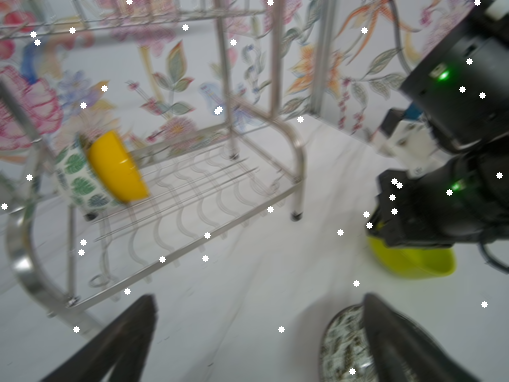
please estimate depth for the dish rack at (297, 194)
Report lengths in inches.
13.6in
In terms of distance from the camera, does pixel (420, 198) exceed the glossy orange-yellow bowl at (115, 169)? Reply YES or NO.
NO
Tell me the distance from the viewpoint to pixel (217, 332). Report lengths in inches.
10.4in
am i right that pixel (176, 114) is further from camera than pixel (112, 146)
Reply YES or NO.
YES
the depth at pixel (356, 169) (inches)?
19.0in
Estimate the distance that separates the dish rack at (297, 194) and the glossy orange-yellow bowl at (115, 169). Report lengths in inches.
10.5in
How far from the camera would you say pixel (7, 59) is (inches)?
14.5in
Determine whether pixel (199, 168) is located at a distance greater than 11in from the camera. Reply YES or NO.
YES
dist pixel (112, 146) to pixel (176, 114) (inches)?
11.3in
